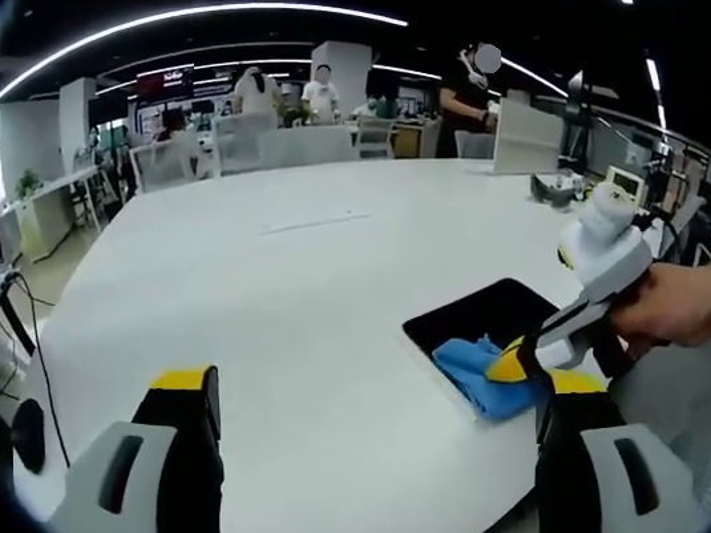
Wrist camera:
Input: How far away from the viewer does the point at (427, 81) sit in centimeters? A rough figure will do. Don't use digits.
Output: Four hundred fifty-two centimetres
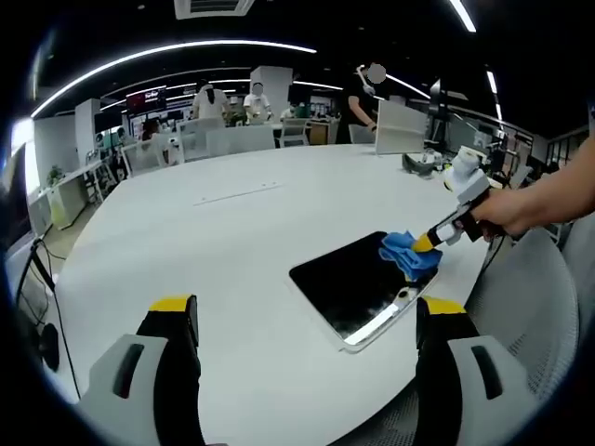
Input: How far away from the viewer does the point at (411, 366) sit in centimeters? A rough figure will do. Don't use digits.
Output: Sixteen centimetres
